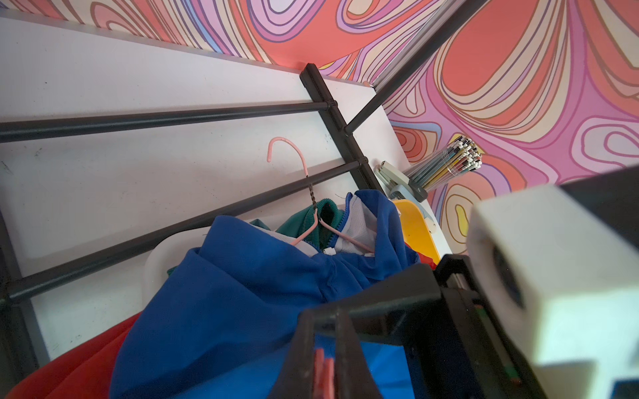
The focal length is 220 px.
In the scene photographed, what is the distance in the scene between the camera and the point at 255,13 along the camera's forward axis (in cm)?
45.7

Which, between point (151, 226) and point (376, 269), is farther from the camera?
point (151, 226)

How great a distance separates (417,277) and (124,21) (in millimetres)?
566

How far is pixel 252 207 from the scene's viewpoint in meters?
0.353

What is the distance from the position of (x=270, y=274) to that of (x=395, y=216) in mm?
191

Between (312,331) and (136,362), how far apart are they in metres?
0.100

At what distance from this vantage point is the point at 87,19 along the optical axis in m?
0.358

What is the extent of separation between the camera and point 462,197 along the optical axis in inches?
26.36

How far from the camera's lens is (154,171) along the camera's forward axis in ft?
1.047

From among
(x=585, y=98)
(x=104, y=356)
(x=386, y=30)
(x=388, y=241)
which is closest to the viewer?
(x=104, y=356)

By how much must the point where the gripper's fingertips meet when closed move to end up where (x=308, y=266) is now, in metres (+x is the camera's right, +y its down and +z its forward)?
(-0.011, 0.008, 0.104)

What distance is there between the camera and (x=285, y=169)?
1.470 feet

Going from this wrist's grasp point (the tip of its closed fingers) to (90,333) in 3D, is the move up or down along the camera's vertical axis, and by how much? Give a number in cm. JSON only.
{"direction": "down", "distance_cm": 8.3}

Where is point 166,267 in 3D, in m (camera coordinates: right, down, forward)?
(-0.143, 0.062, 0.207)

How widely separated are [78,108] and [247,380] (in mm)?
392

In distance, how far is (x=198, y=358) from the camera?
0.411 ft

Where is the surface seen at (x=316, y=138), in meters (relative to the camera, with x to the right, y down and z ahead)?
(-0.010, -0.127, 0.529)

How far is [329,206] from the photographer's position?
27.8 centimetres

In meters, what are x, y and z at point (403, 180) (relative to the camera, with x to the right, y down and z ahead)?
(0.215, -0.039, 0.582)

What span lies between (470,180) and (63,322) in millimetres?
827

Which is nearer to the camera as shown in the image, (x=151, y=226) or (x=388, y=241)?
(x=388, y=241)

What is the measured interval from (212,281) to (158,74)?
393 mm

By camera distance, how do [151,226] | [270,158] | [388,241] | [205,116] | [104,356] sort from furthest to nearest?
[270,158], [205,116], [151,226], [388,241], [104,356]

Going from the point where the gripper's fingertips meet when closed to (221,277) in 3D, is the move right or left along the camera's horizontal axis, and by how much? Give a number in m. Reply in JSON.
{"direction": "left", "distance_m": 0.067}

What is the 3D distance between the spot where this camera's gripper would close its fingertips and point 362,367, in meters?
0.033

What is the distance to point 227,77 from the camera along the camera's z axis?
1.497 ft

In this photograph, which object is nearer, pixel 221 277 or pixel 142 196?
pixel 221 277
